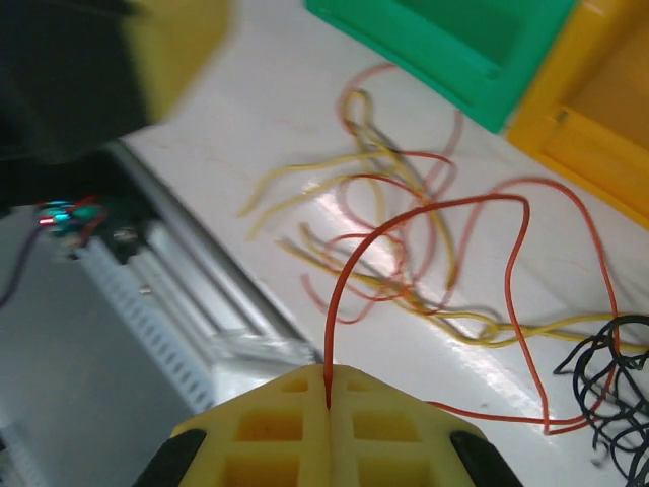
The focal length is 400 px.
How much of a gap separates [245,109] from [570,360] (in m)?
0.241

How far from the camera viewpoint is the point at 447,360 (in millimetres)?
230

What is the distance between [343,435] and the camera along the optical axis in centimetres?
6.2

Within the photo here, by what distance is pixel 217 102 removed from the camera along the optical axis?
10.97 inches

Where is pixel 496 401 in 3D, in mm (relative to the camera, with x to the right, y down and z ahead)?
(97, 88, 220)

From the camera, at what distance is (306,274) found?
267 mm

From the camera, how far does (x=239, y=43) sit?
262mm

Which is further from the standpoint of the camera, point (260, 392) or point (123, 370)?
point (123, 370)

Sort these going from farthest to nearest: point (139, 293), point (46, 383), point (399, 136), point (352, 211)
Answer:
1. point (46, 383)
2. point (139, 293)
3. point (352, 211)
4. point (399, 136)

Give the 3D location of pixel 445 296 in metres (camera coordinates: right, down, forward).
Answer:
(0.069, 0.030, 0.223)

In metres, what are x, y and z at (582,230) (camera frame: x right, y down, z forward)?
(0.123, -0.006, 0.187)

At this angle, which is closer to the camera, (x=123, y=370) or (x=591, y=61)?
(x=591, y=61)

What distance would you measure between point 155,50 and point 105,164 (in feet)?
0.959

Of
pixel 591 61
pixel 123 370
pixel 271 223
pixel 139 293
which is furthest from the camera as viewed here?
pixel 123 370

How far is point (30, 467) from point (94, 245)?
38.2 centimetres

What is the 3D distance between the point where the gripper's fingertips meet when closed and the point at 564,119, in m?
0.127

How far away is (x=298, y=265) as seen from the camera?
26.9 centimetres

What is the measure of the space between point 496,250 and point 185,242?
230 mm

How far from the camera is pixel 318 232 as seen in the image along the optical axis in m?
0.257

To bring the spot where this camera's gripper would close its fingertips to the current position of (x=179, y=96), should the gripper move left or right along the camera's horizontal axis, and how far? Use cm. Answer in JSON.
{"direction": "left", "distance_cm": 4.2}

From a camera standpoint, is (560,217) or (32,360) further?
(32,360)

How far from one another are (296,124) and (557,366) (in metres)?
0.200

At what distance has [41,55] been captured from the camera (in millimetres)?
85

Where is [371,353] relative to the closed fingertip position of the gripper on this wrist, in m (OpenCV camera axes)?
(0.030, 0.036, 0.159)

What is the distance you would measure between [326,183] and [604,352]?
17.1 cm

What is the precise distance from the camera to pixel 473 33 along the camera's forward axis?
0.629 feet

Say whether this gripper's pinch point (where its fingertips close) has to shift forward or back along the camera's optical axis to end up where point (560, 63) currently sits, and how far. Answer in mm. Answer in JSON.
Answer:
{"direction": "forward", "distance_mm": 32}
